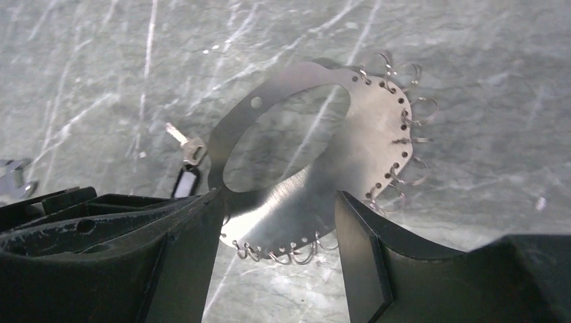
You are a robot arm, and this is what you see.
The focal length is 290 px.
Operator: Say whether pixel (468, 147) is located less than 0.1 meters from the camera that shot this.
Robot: no
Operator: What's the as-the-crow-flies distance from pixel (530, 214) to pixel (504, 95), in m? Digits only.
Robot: 0.077
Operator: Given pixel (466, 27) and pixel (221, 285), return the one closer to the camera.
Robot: pixel (466, 27)
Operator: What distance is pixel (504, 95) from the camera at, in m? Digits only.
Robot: 0.188
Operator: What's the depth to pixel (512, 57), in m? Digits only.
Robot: 0.186
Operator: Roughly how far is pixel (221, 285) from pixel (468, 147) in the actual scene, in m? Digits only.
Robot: 0.230
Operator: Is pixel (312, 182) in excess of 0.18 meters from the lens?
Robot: yes
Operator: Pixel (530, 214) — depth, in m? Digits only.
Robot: 0.184
